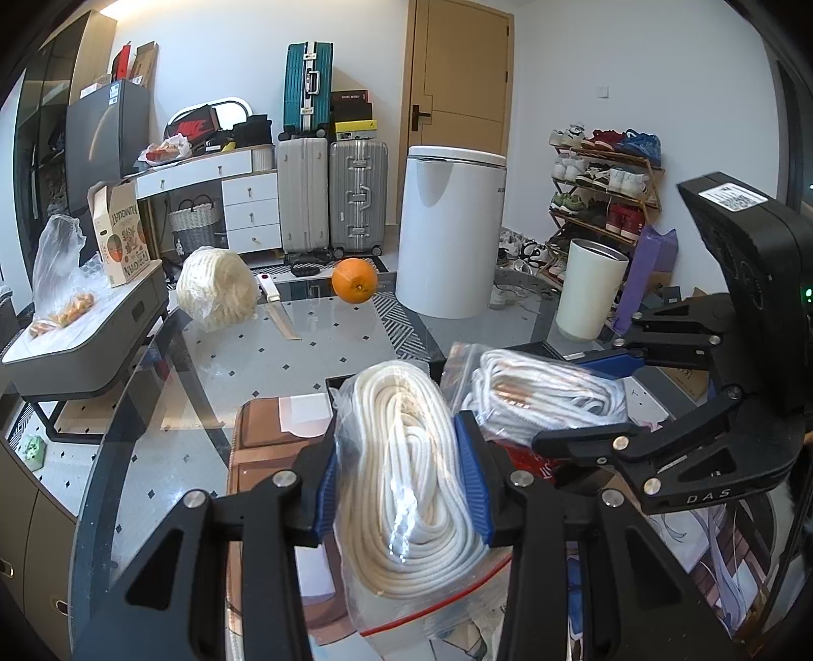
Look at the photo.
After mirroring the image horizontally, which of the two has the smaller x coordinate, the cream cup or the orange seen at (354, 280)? the cream cup
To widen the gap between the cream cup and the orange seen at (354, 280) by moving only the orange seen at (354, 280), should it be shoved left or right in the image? left
